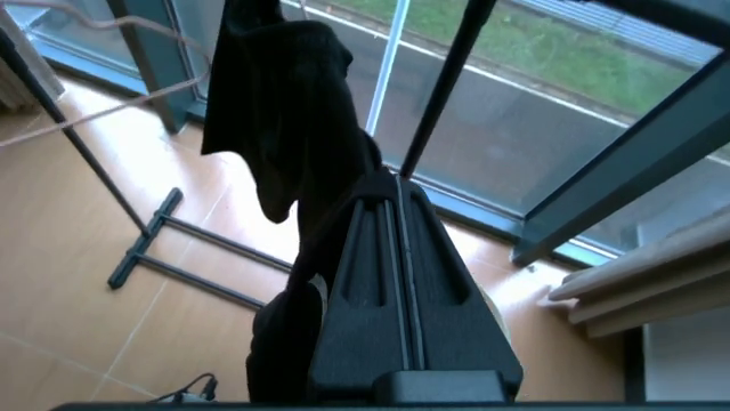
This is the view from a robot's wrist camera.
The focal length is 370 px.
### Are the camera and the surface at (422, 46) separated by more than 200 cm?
no

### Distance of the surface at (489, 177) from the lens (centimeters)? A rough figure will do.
The camera is 140 cm from the surface at (489, 177).

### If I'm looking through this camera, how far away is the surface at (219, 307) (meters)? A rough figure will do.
1.23 m from the camera.

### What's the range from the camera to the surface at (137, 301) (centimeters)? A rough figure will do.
119 cm or so.

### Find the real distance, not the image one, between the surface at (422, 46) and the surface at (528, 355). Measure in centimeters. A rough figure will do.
Close to 123 cm.

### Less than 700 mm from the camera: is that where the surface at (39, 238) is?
no

